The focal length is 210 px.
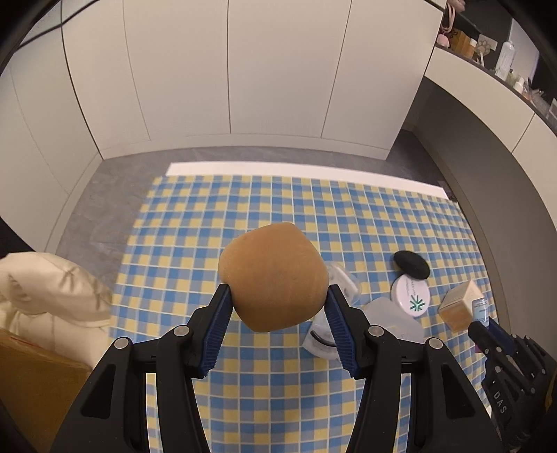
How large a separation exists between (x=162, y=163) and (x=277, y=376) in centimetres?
112.4

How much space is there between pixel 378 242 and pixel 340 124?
905mm

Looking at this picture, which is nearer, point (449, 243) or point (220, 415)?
point (220, 415)

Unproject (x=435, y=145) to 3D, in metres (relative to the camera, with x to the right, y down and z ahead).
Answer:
(1.213, -0.699, 1.210)

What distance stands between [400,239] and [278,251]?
23.9 cm

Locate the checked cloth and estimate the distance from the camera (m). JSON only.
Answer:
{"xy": [244, 209], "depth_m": 0.275}

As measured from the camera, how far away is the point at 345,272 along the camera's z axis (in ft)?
0.756

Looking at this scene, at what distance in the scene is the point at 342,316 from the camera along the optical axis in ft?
0.278

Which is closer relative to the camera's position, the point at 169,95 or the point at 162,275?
the point at 162,275

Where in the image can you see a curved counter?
(487,91)

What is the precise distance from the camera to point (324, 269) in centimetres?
11.4

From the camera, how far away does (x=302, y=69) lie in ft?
2.321

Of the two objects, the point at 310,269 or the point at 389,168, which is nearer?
the point at 310,269

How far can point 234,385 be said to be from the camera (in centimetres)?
16.6

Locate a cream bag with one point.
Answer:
[49,296]

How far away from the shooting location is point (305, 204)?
11.38 inches

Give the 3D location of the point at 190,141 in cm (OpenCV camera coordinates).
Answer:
(-46.6, -50.6, 100.6)

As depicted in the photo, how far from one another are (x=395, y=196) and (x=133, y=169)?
1204 mm

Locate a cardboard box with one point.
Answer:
[38,390]

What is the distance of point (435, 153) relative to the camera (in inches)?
48.25

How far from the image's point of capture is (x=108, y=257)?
2.238 ft

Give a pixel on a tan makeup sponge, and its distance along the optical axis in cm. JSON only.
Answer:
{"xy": [273, 277], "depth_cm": 10.4}
